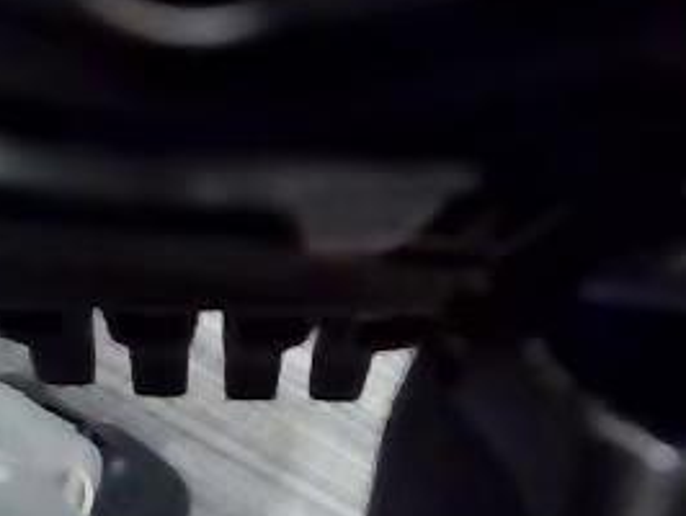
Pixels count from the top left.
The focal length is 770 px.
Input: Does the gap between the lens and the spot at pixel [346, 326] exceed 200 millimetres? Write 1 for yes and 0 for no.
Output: 0
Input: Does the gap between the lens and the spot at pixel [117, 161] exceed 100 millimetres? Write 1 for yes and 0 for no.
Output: 0
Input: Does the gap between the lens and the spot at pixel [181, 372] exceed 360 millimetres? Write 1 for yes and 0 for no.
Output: 0
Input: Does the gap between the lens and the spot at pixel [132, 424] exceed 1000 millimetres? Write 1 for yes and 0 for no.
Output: 0
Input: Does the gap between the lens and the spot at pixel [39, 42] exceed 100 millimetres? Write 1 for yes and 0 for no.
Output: 0
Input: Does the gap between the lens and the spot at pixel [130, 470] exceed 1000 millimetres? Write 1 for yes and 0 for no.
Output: 0
